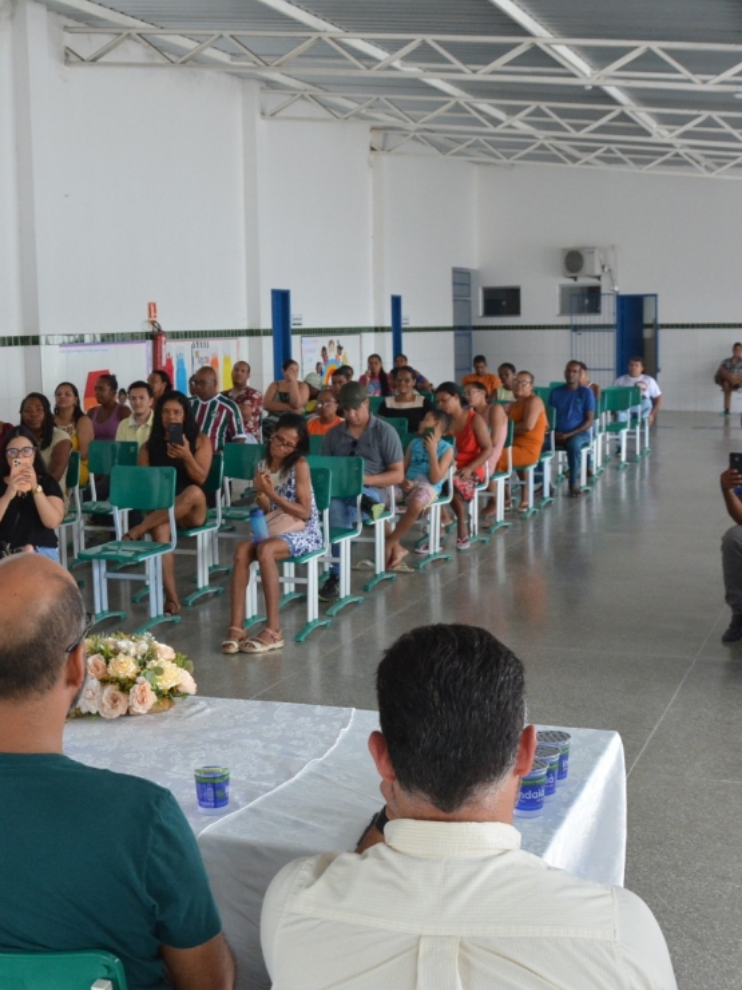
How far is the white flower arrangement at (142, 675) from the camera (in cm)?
338.3
